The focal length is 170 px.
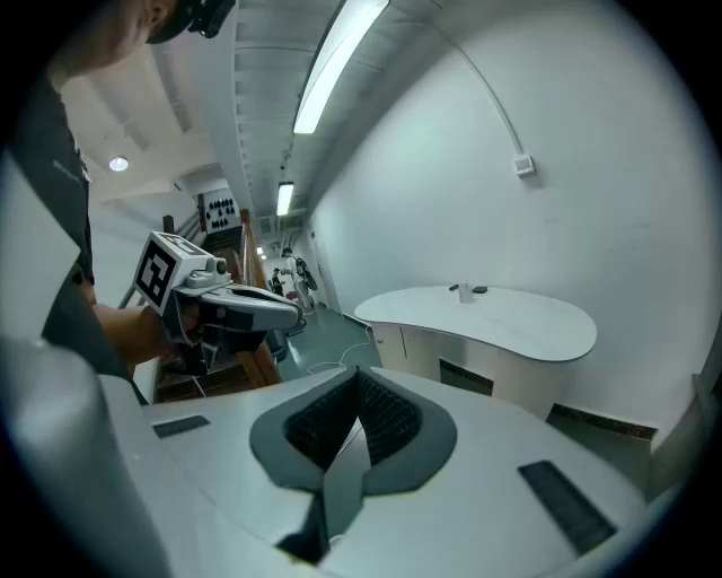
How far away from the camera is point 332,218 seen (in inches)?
97.76

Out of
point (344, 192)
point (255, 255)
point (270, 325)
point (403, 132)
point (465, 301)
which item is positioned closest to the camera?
point (270, 325)

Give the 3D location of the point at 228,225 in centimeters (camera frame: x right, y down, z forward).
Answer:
(-460.1, -217.6, 483.6)

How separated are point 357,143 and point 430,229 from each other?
124.4cm

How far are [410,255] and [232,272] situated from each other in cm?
125.4

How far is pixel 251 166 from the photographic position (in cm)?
169.1

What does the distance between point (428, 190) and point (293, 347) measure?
2696mm

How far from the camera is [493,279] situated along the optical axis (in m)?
0.83

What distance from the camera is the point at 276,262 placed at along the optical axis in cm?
441.4

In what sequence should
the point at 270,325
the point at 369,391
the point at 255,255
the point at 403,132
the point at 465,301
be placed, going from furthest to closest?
the point at 255,255
the point at 403,132
the point at 465,301
the point at 270,325
the point at 369,391

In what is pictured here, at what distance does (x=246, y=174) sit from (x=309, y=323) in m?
2.90

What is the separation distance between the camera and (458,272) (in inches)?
40.54

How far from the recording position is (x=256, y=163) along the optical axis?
1673 millimetres

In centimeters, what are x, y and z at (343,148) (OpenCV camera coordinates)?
(-20.8, -163.6, 166.6)

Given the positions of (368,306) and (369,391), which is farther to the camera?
(368,306)

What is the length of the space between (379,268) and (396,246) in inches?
14.75

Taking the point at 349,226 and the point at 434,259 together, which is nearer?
the point at 434,259

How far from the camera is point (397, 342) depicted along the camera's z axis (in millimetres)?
916

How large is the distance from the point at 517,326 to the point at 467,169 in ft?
2.77

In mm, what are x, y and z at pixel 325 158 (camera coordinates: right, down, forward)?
(-511, -1850, 2069)

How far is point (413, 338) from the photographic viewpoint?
886 millimetres

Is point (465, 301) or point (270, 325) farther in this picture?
point (465, 301)

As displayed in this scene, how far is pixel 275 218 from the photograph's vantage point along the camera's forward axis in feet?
11.20
